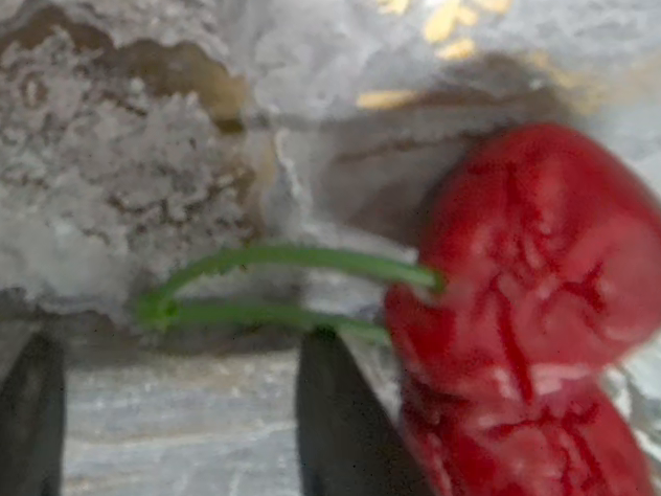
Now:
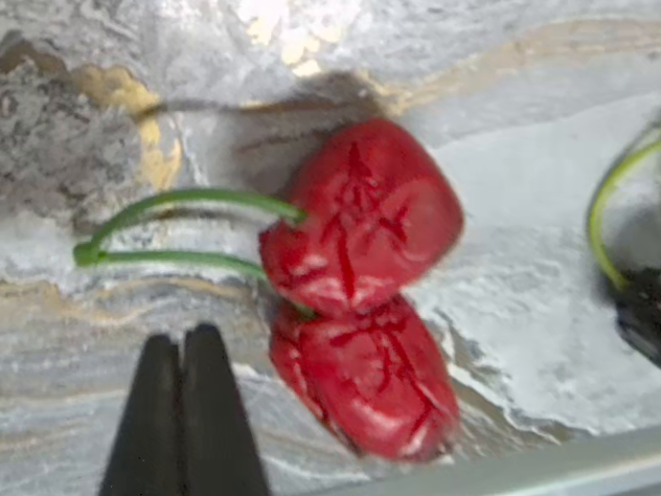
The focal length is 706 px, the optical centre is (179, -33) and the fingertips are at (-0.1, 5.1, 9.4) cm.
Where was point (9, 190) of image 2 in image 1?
[43, 201]
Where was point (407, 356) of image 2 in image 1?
[597, 462]
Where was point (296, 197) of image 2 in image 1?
[432, 251]
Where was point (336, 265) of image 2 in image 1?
[498, 349]
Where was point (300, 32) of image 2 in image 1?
out of view
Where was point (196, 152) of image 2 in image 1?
[294, 158]
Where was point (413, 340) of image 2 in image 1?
[605, 439]
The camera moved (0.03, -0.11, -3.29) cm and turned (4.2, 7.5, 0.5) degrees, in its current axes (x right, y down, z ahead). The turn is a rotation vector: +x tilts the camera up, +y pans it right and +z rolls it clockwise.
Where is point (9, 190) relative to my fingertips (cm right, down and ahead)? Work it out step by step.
Match in image 1: (43, 201)
Lens distortion: small
With the camera's turn undone = (43, 201) rotated by (-4.2, -7.5, -0.5) degrees = (-59, 271)
Parallax in y = 271 - 190 = 81 px
Pixels from centre = 271 - (-33) = 304 px
Depth = (focal length * move down - pixels from centre * move ahead) / parallax = (706 * (-0.11) - 304 * (-3.29)) / 81 = (-77.66 - (-1000.16)) / 81 = 922.5 / 81 = 11.4 cm
Right of the camera ≈ -2.7 cm
Down from the camera ≈ 3.4 cm
From the fingertips = (right, down, depth) - fingertips = (-2.7, 3.4, 11.4) - (-0.1, 5.1, 9.4) = (-2.6, -1.7, 2.0) cm
Between the fingers? no
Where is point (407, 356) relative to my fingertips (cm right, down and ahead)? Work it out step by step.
Match in image 1: (597, 462)
Lens distortion: small
With the camera's turn undone = (597, 462) rotated by (-4.2, -7.5, -0.5) degrees = (503, 503)
Parallax in y = 503 - 356 = 147 px
Pixels from centre = 503 - (-33) = 536 px
Depth = (focal length * move down - pixels from centre * move ahead) / parallax = (706 * (-0.11) - 536 * (-3.29)) / 147 = (-77.66 - (-1763.44)) / 147 = 1685.78 / 147 = 11.5 cm
Right of the camera ≈ 3.7 cm
Down from the camera ≈ 6.0 cm
From the fingertips = (right, down, depth) - fingertips = (3.7, 6.0, 11.5) - (-0.1, 5.1, 9.4) = (3.8, 0.9, 2.1) cm
Between the fingers? maybe
